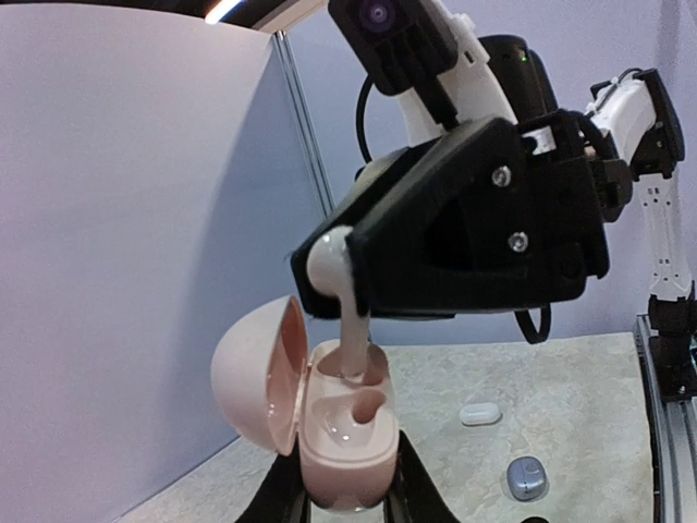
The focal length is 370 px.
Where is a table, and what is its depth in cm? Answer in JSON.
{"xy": [588, 381], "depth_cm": 50.9}
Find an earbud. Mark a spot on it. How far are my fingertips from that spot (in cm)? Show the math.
Where the fingertips would meet: at (346, 448), depth ~ 9.3 cm
Earbud: at (351, 327), depth ~ 8.0 cm
Ahead = object depth - fingertip depth = 8.0 - 9.3 = -1.3 cm
Right of the fingertips ~ 0.1 cm
Down from the fingertips ~ -3.7 cm
Total distance = sqrt(ahead**2 + right**2 + down**2) = sqrt((-1.3)**2 + 0.1**2 + (-3.7)**2) = 3.9 cm
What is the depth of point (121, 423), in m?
0.509
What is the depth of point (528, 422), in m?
0.479
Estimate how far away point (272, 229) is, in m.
0.862
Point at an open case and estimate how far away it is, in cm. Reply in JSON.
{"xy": [343, 458], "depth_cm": 6.2}
